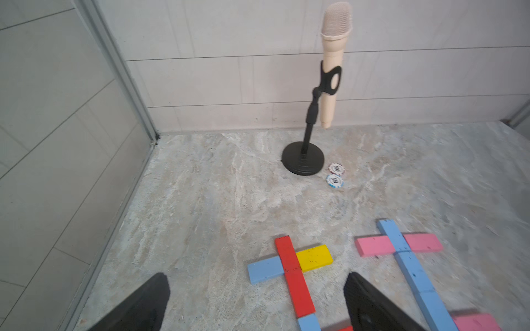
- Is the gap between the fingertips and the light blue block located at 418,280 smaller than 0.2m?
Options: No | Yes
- No
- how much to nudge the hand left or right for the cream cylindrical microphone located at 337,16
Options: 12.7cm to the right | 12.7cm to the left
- 12.7cm to the right
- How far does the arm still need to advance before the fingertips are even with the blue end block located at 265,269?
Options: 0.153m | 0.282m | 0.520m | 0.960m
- 0.153m
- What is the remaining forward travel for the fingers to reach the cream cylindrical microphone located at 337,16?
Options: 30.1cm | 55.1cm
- 30.1cm
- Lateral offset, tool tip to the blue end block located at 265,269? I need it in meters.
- 0.015m to the right.
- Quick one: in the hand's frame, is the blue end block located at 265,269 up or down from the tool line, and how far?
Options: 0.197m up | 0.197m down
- 0.197m down
